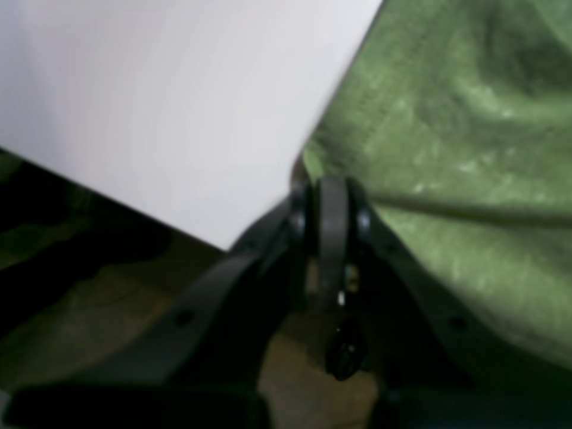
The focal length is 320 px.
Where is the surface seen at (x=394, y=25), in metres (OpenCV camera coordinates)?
(0.038, -0.066, 0.110)

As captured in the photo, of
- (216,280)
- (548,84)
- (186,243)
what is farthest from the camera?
(186,243)

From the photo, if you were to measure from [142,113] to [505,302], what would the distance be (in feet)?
0.50

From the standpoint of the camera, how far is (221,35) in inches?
4.61

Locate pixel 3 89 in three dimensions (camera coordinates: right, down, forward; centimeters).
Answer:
(-10.4, -4.6, 13.0)

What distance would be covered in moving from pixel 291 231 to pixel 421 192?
5.5 cm

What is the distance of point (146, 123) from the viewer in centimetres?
12.6

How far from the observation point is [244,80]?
11.9 cm

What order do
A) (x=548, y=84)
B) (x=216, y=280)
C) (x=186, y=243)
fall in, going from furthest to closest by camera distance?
1. (x=186, y=243)
2. (x=548, y=84)
3. (x=216, y=280)

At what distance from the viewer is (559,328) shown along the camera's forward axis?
111 mm

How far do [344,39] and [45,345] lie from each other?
118.8 centimetres

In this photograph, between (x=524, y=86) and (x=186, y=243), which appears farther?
(x=186, y=243)

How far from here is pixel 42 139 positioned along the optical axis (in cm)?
13.2

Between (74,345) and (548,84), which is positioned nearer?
(548,84)

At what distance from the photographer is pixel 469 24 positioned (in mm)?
107

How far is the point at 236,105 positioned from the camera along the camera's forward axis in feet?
0.40

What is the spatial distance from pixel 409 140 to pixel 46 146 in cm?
13.8

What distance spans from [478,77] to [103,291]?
101.6 centimetres

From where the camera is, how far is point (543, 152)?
0.11 meters

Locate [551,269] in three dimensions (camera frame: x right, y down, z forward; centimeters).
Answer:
(10.4, 2.2, 11.5)

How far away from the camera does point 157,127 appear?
0.13 m

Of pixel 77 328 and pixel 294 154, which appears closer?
pixel 294 154

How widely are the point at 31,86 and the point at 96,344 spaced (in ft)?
3.33
